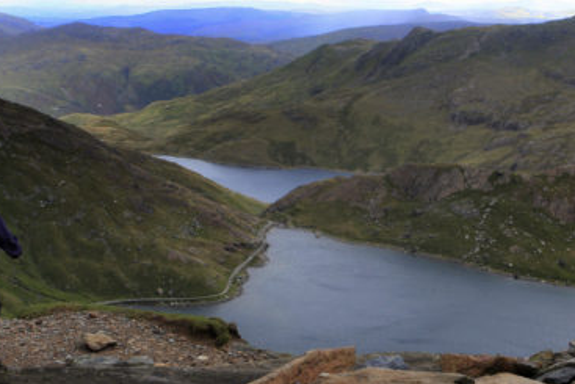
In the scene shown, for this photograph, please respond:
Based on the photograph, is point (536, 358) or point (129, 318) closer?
point (536, 358)

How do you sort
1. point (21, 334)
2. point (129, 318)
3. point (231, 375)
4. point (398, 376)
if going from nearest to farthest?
point (398, 376), point (231, 375), point (21, 334), point (129, 318)

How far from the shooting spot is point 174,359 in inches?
946

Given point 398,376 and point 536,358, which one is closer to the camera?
point 398,376

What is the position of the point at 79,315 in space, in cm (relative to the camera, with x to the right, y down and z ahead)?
(-1018, 606, 2926)

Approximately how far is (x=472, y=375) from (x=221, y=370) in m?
8.11

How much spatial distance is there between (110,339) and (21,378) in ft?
26.0

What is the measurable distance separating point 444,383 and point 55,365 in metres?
11.5

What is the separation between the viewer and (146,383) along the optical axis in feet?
59.0

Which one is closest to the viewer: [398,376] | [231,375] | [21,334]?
[398,376]

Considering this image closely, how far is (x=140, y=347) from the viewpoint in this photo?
25000 millimetres

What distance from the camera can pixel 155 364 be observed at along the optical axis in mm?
21691

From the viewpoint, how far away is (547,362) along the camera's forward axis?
1866 cm

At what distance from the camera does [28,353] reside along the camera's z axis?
21935 mm

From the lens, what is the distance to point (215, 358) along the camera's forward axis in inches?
992

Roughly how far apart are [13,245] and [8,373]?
154 inches

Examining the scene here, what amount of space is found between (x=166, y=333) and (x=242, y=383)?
34.3 ft

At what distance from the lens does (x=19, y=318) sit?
95.5 feet

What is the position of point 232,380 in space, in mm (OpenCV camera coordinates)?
(-1759, 6032, 19184)

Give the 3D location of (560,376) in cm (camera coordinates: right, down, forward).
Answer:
(726, 493, 1588)

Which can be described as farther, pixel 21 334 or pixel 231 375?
pixel 21 334

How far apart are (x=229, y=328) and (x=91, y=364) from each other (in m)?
12.0

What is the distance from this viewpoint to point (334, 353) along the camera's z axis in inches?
745
